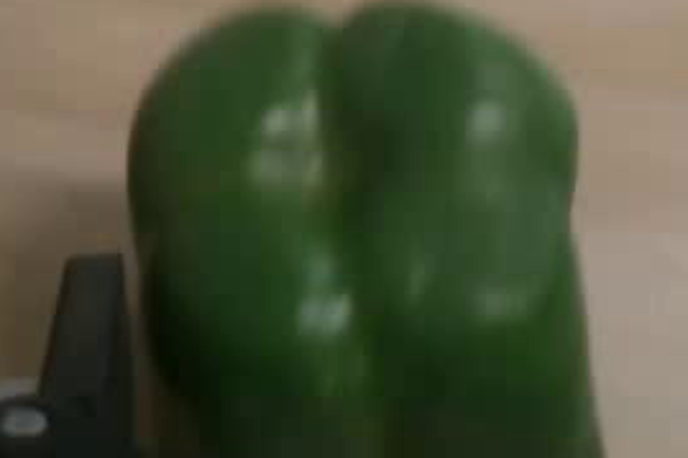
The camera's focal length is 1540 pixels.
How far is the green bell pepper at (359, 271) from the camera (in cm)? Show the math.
Real size: about 5.4 cm
Edge pixels: (142, 290), (573, 253)
Size in the image = sqrt((573 - 142)^2 + (290 - 253)^2) = 433 px
Distance from the camera = focal length * real size / size in the image = 1540 * 5.4 / 433 = 19.2 cm
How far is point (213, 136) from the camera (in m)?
0.196
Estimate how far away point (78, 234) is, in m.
0.262
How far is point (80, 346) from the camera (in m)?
0.150
